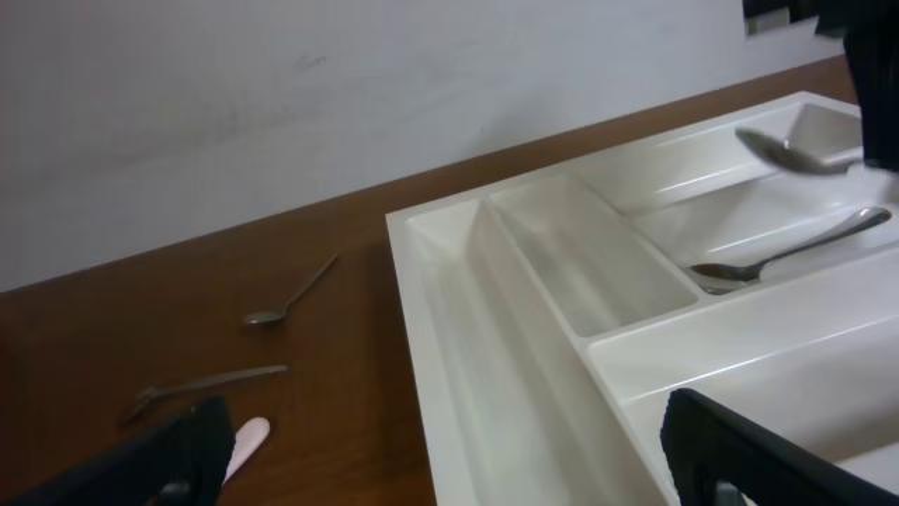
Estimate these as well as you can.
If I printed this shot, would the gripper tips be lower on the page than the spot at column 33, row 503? Nope.
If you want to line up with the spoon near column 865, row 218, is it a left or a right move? Right, judging by the image.
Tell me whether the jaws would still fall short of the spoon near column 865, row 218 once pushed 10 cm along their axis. yep
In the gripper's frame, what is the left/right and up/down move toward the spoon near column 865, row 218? It's 33.2 cm to the right and 6.1 cm down.
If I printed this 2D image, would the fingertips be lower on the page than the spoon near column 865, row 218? Yep.
